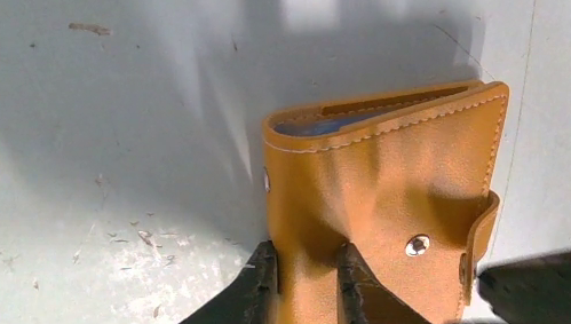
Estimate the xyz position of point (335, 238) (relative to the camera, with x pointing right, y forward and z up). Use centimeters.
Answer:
(1.4, 13.7, -2.2)

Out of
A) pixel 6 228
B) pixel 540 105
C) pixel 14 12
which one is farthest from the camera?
pixel 540 105

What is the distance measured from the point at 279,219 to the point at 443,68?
65 mm

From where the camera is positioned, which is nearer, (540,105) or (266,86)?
(266,86)

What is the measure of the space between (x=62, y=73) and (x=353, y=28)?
0.07 m

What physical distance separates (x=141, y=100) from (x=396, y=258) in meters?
0.09

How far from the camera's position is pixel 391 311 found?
9.0 centimetres

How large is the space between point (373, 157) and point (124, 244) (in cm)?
6.9

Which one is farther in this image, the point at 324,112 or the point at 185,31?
the point at 324,112

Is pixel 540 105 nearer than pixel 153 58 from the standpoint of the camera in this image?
No

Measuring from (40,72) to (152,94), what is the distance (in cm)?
2.2

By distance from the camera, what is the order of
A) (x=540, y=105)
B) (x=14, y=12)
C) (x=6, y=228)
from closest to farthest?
(x=14, y=12) < (x=6, y=228) < (x=540, y=105)

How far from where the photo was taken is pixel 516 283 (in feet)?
0.38

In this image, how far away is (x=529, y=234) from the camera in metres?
0.21

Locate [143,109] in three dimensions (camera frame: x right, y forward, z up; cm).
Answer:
(-3.2, 11.4, 1.2)

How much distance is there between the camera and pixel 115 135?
0.12m

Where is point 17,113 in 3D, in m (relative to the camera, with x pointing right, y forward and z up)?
(-0.055, 0.105, 0.010)

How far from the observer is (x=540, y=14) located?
0.15 metres

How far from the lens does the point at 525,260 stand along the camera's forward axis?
118 mm

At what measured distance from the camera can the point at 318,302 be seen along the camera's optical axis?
14.8cm

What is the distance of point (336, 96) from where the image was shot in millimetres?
133

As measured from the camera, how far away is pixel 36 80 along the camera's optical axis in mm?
103

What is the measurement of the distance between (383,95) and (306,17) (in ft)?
0.11
